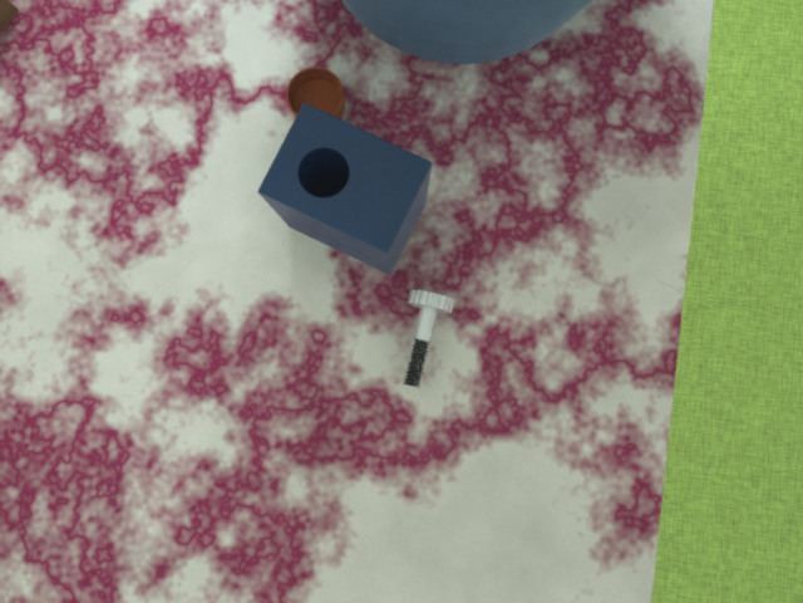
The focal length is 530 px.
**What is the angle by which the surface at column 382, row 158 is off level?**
approximately 0 degrees

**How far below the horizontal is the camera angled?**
approximately 85 degrees

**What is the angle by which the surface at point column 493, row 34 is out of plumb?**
approximately 16 degrees

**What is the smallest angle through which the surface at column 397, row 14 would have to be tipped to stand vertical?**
approximately 16 degrees

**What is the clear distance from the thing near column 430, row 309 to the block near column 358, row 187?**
approximately 1.5 centimeters

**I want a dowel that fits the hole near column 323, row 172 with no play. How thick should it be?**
approximately 2.3 centimeters

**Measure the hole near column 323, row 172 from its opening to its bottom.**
approximately 4.4 centimeters

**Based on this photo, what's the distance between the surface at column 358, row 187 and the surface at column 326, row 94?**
approximately 10.1 centimeters

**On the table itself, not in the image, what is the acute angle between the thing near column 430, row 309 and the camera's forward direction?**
approximately 12 degrees

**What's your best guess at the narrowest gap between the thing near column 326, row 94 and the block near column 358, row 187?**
approximately 1.5 centimeters

